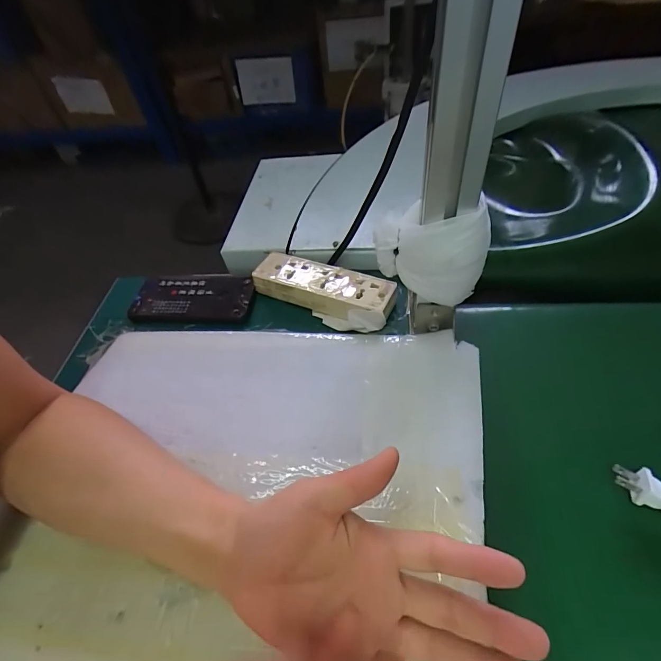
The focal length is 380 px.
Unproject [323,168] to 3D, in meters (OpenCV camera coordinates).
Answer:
(-0.011, -0.255, 0.593)

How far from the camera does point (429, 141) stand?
0.273m

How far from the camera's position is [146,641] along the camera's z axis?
0.263 m

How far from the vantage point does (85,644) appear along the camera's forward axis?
0.266 metres

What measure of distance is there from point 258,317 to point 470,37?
33.1 cm

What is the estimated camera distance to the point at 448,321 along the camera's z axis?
38.6cm

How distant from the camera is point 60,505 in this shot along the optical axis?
0.274 m

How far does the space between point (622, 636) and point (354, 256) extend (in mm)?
519

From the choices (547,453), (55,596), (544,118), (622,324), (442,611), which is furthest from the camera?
(544,118)

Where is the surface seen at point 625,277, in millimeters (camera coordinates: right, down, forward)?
(384, -69, 488)

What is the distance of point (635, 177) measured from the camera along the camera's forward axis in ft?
1.661

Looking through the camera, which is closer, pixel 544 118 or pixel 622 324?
pixel 622 324

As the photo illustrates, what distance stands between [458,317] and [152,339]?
38.0 centimetres

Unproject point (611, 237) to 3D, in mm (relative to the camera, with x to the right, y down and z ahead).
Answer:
(369, -123, 494)

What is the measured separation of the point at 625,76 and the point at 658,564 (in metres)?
0.868

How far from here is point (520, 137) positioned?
69.0 cm

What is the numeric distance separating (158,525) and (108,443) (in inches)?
3.73

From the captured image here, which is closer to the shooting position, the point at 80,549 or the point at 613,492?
the point at 80,549

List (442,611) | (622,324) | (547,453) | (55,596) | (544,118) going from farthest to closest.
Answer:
(544,118), (547,453), (622,324), (55,596), (442,611)

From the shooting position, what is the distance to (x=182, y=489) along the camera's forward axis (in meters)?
0.271

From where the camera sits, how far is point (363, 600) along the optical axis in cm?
20.4

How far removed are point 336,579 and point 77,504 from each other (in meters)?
0.195

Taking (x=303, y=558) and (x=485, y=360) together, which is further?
(x=485, y=360)
